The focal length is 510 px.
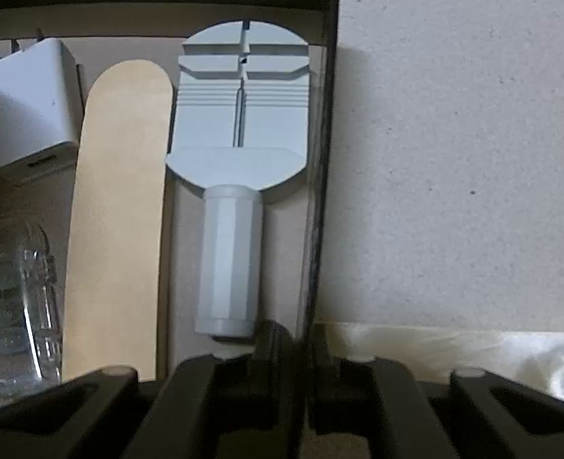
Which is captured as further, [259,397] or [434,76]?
[434,76]

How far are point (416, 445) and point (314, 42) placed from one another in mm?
149

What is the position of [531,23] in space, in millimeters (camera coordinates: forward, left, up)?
(194, -111, 91)

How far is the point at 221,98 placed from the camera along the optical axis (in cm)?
16.9

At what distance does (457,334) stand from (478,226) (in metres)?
0.041

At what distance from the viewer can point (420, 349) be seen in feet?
0.552

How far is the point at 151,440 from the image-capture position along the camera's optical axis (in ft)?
0.218

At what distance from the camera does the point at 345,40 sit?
0.632 feet

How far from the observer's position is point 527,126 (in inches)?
7.27

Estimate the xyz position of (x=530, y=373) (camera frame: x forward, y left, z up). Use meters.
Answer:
(0.162, -0.089, -0.052)

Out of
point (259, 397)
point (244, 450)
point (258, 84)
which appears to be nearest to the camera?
point (259, 397)

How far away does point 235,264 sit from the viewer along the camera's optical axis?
0.494 feet

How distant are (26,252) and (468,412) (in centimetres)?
16.3

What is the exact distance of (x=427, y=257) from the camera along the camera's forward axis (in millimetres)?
176

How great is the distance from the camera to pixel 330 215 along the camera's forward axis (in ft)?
0.589

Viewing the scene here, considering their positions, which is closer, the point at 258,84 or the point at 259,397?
the point at 259,397

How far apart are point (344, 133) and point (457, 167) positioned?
0.044 m

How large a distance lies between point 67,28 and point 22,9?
0.022m

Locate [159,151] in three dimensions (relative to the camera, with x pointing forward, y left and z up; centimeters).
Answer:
(16.8, 4.2, 2.6)

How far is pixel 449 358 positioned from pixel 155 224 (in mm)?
110

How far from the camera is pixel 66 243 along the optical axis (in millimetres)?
178

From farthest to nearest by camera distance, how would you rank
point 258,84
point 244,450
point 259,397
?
point 258,84, point 244,450, point 259,397
